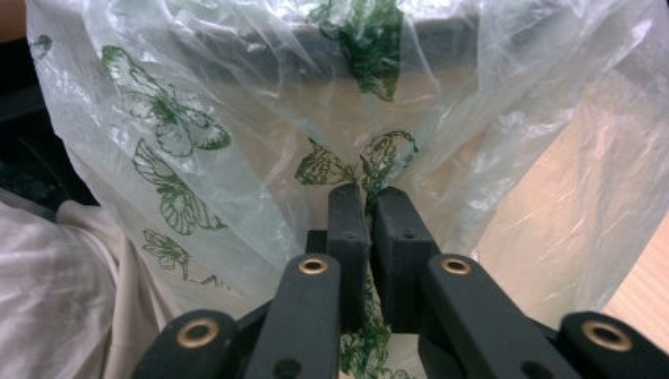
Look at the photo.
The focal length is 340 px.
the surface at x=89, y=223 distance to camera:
42.4 cm
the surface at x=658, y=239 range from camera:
33.4 cm
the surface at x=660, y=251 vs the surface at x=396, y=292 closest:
the surface at x=396, y=292
